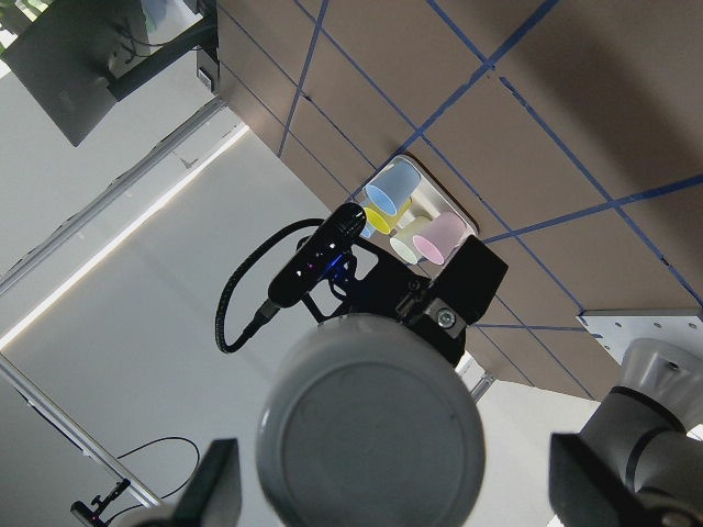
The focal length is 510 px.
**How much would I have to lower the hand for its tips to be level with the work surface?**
42.4 cm

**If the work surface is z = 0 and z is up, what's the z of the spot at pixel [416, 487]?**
42.8 cm

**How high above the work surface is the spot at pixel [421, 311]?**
35.7 cm

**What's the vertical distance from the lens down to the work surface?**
43.0 cm

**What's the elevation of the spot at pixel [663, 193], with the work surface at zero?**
0.0 cm

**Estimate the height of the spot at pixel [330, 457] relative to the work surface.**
43.6 cm

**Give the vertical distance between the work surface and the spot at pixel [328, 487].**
44.1 cm

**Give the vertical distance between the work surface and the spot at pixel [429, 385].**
41.0 cm

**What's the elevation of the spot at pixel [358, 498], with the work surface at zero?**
43.8 cm

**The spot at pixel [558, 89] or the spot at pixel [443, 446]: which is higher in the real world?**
the spot at pixel [443, 446]

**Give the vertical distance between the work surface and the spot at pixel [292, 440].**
43.9 cm

